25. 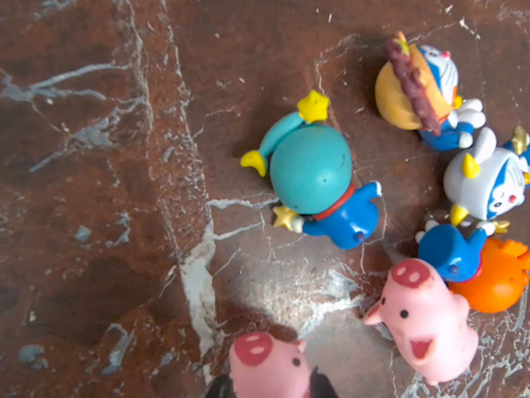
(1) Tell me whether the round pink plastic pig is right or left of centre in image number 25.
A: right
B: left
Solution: A: right
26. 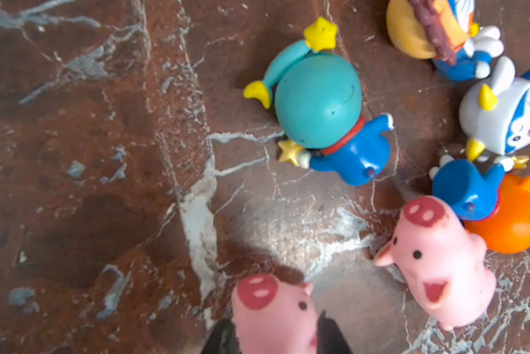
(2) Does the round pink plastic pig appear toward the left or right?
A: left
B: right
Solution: B: right
